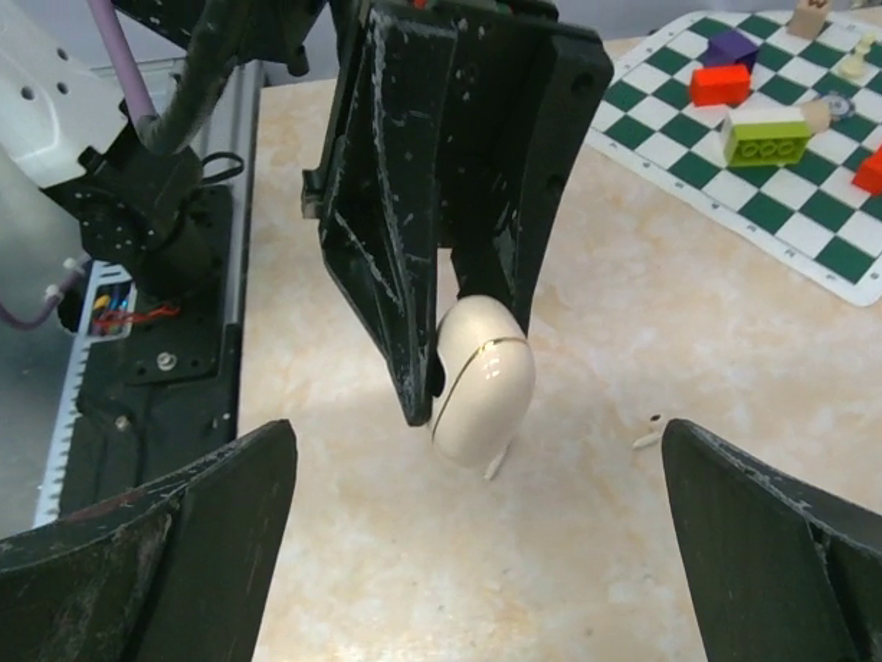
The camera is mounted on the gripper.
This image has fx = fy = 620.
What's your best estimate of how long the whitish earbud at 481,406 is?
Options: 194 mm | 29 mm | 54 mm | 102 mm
54 mm
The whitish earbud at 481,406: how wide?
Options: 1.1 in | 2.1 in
1.1 in
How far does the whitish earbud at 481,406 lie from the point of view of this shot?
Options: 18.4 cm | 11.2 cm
18.4 cm
